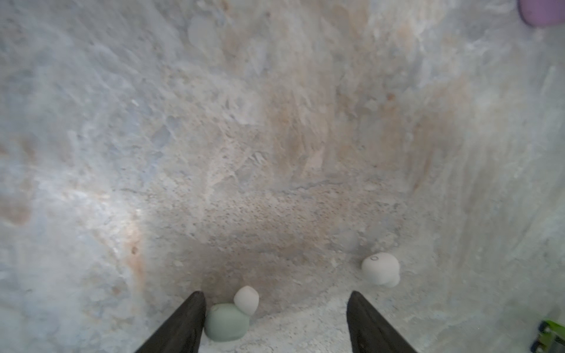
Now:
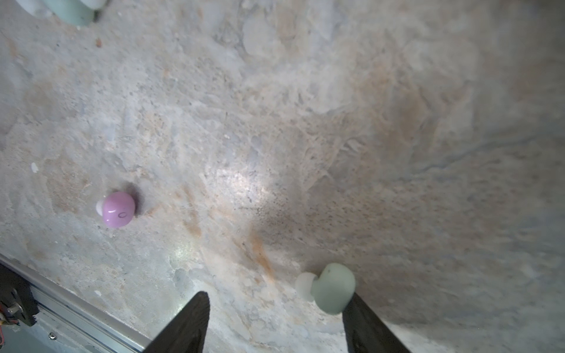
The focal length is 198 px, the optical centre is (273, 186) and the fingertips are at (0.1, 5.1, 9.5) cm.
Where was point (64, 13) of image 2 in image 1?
out of view
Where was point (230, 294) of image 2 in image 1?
[54, 319]
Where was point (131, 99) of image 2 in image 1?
out of view
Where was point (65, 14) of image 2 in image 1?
out of view
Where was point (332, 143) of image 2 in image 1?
[244, 150]
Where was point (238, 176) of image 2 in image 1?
[134, 151]
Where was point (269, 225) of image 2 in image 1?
[159, 217]
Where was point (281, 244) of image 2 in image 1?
[167, 240]
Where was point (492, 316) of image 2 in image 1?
[316, 297]
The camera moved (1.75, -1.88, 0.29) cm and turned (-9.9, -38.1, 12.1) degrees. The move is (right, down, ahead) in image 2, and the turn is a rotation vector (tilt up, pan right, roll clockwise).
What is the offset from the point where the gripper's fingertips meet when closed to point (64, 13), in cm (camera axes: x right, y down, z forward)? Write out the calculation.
Match in image 1: out of view, so can't triangulate
Depth by eye ≈ 8.1 cm
Right of the camera ≈ -8.5 cm
Down from the camera ≈ -6.6 cm
From the fingertips = (right, down, depth) - fingertips = (-8.5, -6.6, 8.1) - (0.1, 5.1, 9.5) = (-8.6, -11.7, -1.4) cm
Would closing now pinch that exact spot? no
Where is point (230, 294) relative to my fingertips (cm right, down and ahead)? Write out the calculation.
Match in image 1: (54, 319)
Lens distortion: small
Corrected for the turn = (54, 319) rotated by (9.9, 38.1, -12.1) degrees = (261, 261)
Shift in y = 261 - 294 = -33 px
Pixels from centre = 261 - 186 = 75 px
Depth = (focal length * move down - pixels from centre * move ahead) / shift = (198 * (-1.88) - 75 * 0.29) / (-33) = (-372.24 - 21.75) / (-33) = -393.99 / (-33) = 11.9 cm
Right of the camera ≈ -2.6 cm
Down from the camera ≈ 6.0 cm
From the fingertips = (right, down, depth) - fingertips = (-2.6, 6.0, 11.9) - (0.1, 5.1, 9.5) = (-2.7, 0.9, 2.4) cm
Would closing now pinch that exact spot? no
